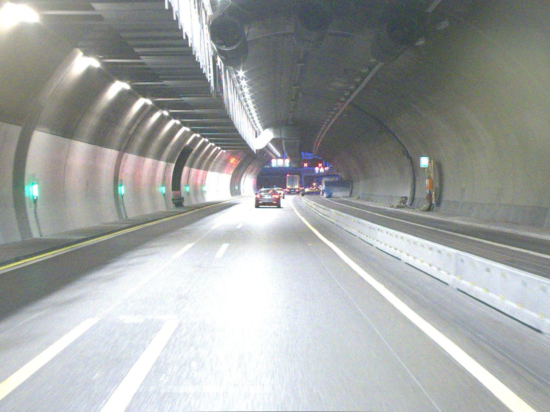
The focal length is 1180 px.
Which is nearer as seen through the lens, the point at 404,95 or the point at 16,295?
the point at 16,295

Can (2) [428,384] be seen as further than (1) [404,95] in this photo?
No

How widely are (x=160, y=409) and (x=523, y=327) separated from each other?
19.9 ft

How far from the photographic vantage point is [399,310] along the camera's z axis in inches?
579

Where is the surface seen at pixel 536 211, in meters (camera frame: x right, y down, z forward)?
(10.15, 0.21, 45.70)

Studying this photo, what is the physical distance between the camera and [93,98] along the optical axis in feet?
120

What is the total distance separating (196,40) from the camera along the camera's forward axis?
29.0 meters

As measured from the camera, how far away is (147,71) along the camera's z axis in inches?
1450

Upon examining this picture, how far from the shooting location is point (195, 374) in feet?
31.5

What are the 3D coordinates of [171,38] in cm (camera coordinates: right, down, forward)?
(-253, -409, 2884)

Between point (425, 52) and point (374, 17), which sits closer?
point (374, 17)

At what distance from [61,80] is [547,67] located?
15598 mm

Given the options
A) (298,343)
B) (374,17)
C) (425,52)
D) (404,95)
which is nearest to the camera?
(298,343)

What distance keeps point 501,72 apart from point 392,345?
32608 millimetres

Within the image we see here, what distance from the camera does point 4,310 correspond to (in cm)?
1446

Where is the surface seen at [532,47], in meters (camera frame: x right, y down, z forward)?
(8.04, -4.92, 36.70)

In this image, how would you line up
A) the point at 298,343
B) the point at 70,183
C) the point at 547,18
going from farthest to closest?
1. the point at 70,183
2. the point at 547,18
3. the point at 298,343

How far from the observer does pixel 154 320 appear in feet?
43.7

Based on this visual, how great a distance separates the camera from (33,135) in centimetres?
3113

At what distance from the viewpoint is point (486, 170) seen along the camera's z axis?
57527 millimetres

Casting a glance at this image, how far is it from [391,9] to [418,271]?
22116 mm

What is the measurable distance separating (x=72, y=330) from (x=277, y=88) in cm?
6520

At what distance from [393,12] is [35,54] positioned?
18.8 meters
